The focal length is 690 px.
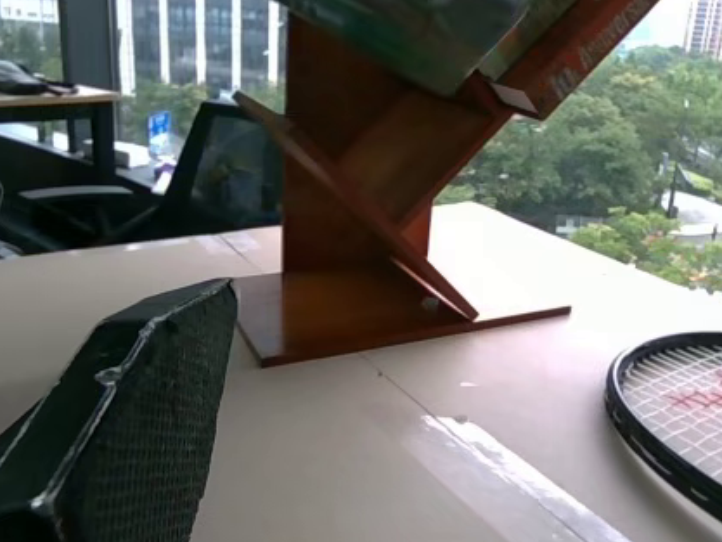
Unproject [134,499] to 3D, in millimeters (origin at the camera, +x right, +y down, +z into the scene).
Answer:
(-23, 23, 72)

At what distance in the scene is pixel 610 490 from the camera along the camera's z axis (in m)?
0.363

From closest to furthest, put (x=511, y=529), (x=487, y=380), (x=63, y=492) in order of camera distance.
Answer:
(x=63, y=492) → (x=511, y=529) → (x=487, y=380)

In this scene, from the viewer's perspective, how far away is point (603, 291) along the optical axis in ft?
2.052

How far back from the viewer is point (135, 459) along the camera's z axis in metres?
0.073

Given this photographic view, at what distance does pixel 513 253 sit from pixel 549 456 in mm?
348

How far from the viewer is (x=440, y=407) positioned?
0.441 metres

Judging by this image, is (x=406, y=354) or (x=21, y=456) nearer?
(x=21, y=456)

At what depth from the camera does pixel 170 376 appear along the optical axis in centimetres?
8.1

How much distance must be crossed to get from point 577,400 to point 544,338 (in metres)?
0.093

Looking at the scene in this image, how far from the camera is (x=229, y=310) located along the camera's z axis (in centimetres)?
10.3

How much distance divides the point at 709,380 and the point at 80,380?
47.1 centimetres

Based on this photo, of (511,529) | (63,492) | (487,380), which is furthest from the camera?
(487,380)

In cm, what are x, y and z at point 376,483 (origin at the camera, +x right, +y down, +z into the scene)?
(0.9, 11.3, 37.3)

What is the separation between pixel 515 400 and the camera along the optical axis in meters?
0.449

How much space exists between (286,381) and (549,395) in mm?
176

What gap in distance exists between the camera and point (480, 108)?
1.585 feet

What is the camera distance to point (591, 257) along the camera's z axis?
703 mm

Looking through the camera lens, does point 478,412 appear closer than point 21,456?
No

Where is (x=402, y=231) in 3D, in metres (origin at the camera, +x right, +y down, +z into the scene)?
(0.033, -0.031, 0.524)

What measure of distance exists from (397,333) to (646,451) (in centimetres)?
19.9

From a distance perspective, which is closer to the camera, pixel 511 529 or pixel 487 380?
pixel 511 529

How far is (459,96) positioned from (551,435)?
249mm
